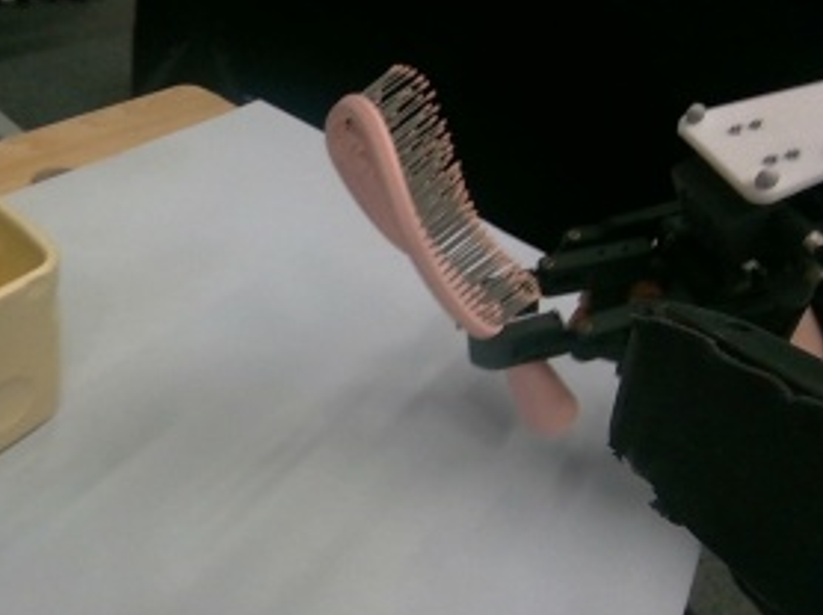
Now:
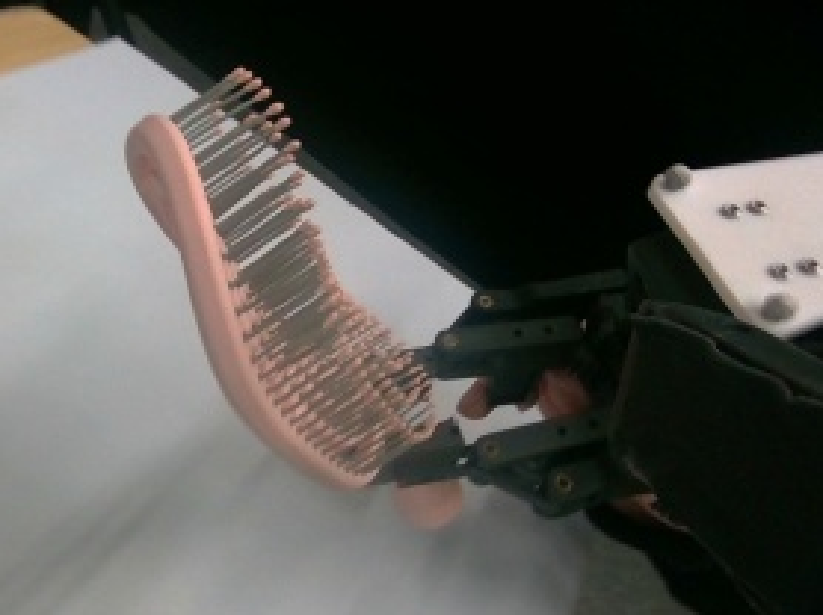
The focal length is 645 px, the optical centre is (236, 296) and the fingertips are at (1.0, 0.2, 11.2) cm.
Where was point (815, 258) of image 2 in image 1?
[798, 149]
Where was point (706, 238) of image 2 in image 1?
[719, 149]
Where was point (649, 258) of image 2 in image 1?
[689, 177]
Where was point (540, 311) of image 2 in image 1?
[618, 236]
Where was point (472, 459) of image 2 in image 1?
[572, 337]
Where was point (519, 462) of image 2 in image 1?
[608, 335]
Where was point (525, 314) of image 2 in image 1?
[606, 240]
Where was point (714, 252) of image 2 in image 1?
[725, 156]
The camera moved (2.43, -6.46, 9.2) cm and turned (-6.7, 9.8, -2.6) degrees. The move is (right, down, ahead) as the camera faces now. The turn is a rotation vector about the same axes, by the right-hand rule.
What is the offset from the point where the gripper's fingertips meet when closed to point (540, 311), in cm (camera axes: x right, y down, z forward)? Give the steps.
Match in image 1: (618, 236)
Lens distortion: small
Corrected for the turn = (618, 236) rotated by (6.7, -9.8, 2.6) degrees = (490, 181)
Shift in y = 181 − 311 = -130 px
Pixels from centre = 181 − 296 = -115 px
Depth = (focal length × move down − pixels from centre × move ahead) ÷ shift = (645 × (-6.46) − (-115) × 9.2) ÷ (-130) = (-4166.7 − (-1058)) ÷ (-130) = -3108.7 ÷ (-130) = 23.9 cm
Right of the camera = (x − centre x) × depth ÷ focal length = (540 − 236) × 23.9 ÷ 645 = 11.3 cm
Down from the camera = (y − centre y) × depth ÷ focal length = (311 − 296) × 23.9 ÷ 645 = 0.6 cm
From the fingertips = (right, down, depth) − fingertips = (11.3, 0.6, 23.9) − (1.0, 0.2, 11.2) = (10.3, 0.4, 12.7) cm
Is that point where the fingertips would close? no
